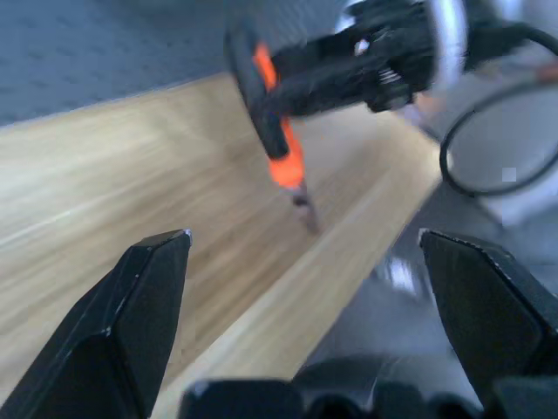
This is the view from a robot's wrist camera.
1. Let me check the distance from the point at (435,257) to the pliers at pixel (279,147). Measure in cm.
12.3cm
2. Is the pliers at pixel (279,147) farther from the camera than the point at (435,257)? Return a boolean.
true
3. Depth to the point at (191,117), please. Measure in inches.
13.6in
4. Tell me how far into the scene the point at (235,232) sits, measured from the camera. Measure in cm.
27.8cm
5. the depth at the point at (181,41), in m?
0.339m
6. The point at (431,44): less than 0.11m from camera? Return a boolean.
false
